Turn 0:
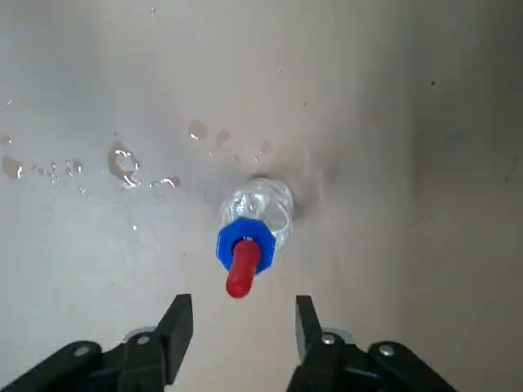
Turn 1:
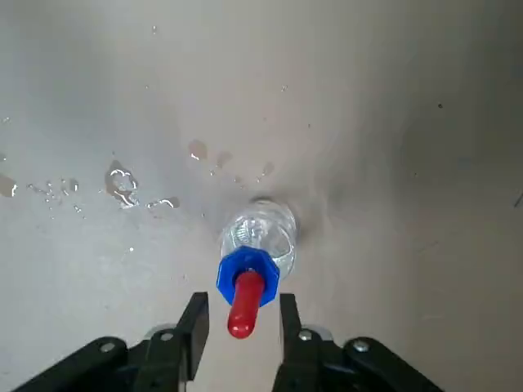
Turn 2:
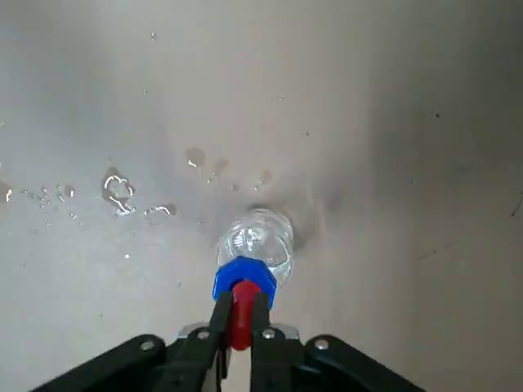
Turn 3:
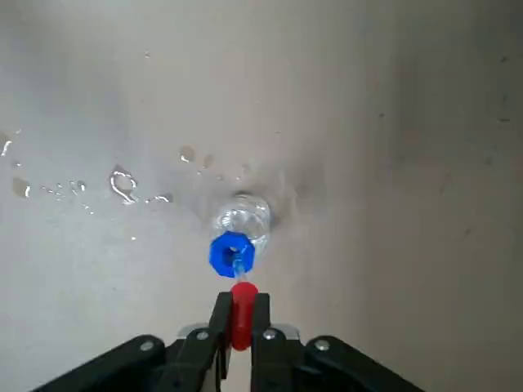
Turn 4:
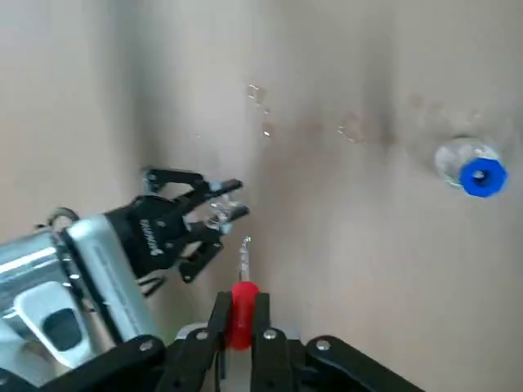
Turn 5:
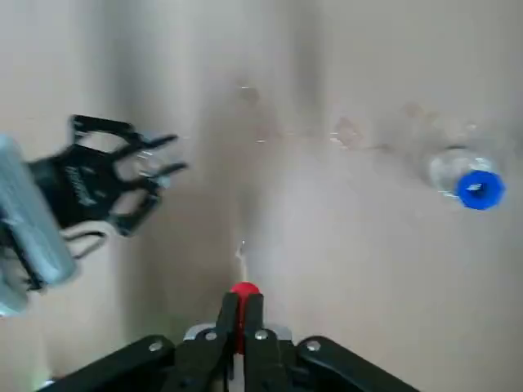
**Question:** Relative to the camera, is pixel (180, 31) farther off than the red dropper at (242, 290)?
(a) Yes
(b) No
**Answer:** a

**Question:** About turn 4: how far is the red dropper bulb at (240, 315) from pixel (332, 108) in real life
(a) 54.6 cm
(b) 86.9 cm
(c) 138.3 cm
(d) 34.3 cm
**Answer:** d

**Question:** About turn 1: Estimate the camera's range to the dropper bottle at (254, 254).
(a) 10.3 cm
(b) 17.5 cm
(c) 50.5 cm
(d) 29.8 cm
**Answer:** b

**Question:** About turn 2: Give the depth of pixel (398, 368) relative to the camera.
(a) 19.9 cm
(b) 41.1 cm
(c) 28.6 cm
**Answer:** c

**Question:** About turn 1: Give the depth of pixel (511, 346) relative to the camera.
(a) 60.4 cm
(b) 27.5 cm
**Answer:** b

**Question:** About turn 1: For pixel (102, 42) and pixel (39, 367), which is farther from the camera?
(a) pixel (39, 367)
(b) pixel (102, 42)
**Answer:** a

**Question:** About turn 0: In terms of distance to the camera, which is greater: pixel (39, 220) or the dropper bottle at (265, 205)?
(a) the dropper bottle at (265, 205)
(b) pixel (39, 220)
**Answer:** b

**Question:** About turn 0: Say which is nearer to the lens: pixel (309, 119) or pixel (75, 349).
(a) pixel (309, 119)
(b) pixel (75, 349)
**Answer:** b

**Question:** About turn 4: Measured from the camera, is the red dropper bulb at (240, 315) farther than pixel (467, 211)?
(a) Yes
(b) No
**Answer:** b

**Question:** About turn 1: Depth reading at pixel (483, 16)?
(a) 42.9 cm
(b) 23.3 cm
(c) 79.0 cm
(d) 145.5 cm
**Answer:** b

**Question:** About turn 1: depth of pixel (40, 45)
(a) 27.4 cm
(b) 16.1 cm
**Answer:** a

